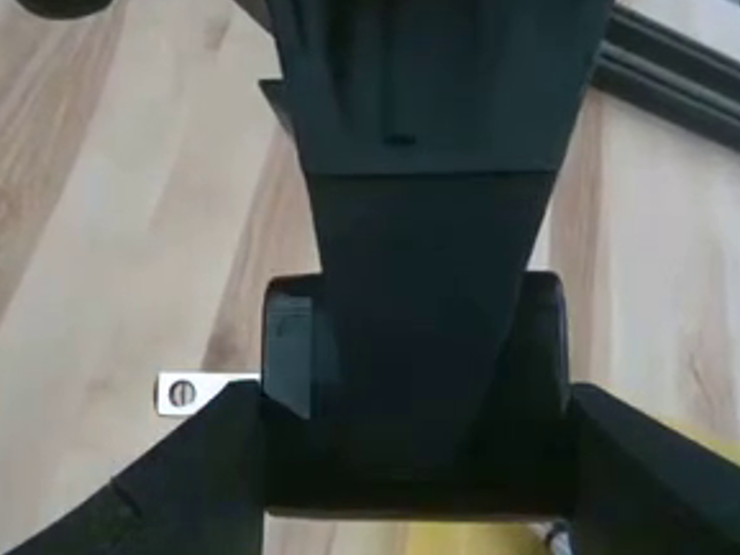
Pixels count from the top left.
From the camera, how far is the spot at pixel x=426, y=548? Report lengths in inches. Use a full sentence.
Looking through the camera, the spot at pixel x=426, y=548 is about 14.9 in away.
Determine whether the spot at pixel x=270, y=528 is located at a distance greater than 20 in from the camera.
no
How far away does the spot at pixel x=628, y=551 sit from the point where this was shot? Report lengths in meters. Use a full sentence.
The spot at pixel x=628, y=551 appears at a camera distance of 0.084 m.
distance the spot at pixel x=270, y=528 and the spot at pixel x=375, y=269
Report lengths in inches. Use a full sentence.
A string stretched from the spot at pixel x=270, y=528 to the spot at pixel x=375, y=269 would measure 11.1 in.
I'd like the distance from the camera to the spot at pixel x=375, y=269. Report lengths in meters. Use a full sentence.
From where the picture was taken, the spot at pixel x=375, y=269 is about 0.098 m away.
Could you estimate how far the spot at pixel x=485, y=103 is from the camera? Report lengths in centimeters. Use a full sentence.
Along the camera's viewing axis, the spot at pixel x=485, y=103 is 9.3 cm out.
